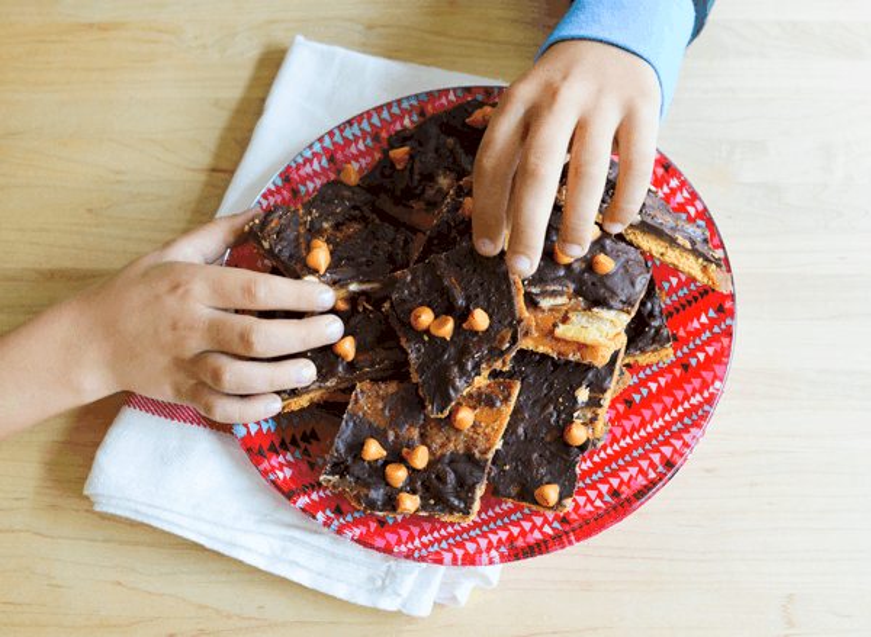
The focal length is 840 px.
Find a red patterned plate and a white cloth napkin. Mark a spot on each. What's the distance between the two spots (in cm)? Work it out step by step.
Red patterned plate: pixel (603, 470), depth ≈ 42.4 cm
White cloth napkin: pixel (211, 459), depth ≈ 44.8 cm
Gap in the image plane ≈ 20.5 cm
Depth gap = 44.8 − 42.4 = 2.4 cm
Distance = √(gap in the image plane² + depth gap²) = √(20.5² + 2.4²) = 20.6 cm
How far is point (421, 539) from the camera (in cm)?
41.9
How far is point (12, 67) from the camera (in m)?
0.532
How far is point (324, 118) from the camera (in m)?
0.501
